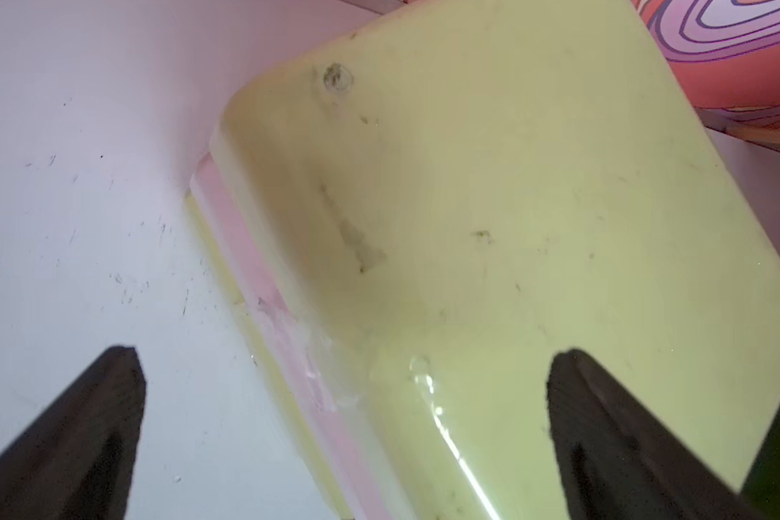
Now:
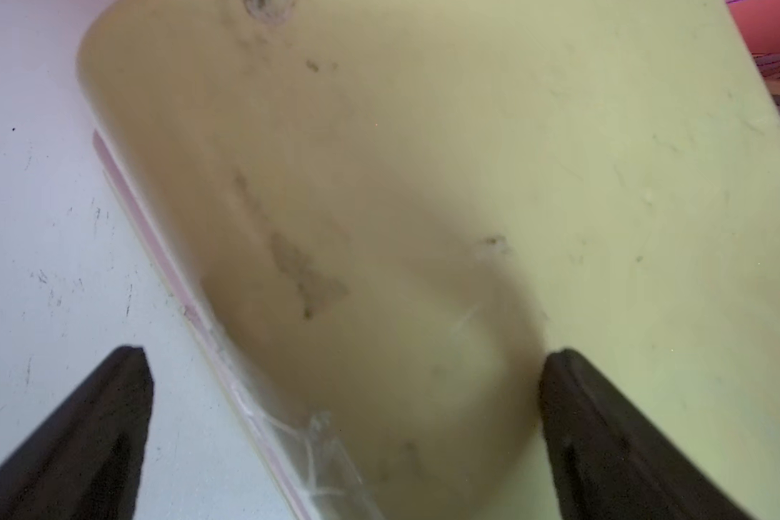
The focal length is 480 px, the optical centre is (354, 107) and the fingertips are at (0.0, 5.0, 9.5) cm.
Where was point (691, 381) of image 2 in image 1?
[636, 348]
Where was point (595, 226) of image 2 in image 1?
[557, 231]
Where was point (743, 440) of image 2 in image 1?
[687, 398]
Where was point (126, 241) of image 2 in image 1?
[186, 252]
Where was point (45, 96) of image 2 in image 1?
[127, 133]
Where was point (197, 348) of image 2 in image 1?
[248, 344]
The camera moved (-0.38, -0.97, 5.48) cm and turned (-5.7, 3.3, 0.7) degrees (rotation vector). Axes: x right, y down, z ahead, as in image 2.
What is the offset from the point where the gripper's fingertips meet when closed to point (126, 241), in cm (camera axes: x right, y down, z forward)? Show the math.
In image 1: (186, 252)
Lens distortion: small, but non-square pixels can throw off triangulation
Estimated depth ≈ 27.3 cm
Right of the camera ≈ -13.0 cm
Down from the camera ≈ 7.2 cm
Offset = (right, down, depth) - fingertips = (-13.0, 7.2, 27.3) - (0.0, 5.0, 9.5) = (-13.0, 2.2, 17.8) cm
Would the fingertips close on that exact spot? no
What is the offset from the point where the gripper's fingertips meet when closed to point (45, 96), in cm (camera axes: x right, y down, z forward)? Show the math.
In image 1: (127, 133)
Lens distortion: small
Without the rotation = (127, 133) rotated by (5.7, -3.3, -0.7) degrees = (92, 88)
Shift in x = 92 - 45 = 47 px
Pixels from centre = 92 - 354 = -262 px
Depth = (focal length · move right - pixels from centre · move ahead) / shift = (480 · (-0.38) - (-262) · 5.48) / 47 = (-182.4 - (-1435.76)) / 47 = 1253.36 / 47 = 26.7 cm
Right of the camera = (x - centre x) · depth / focal length = (45 - 354) · 26.7 / 480 = -17.2 cm
Down from the camera = (y - centre y) · depth / focal length = (96 - 107) · 26.7 / 480 = -0.6 cm
Offset = (right, down, depth) - fingertips = (-17.2, -0.6, 26.7) - (0.0, 5.0, 9.5) = (-17.2, -5.6, 17.2) cm
Would the fingertips close on that exact spot? no
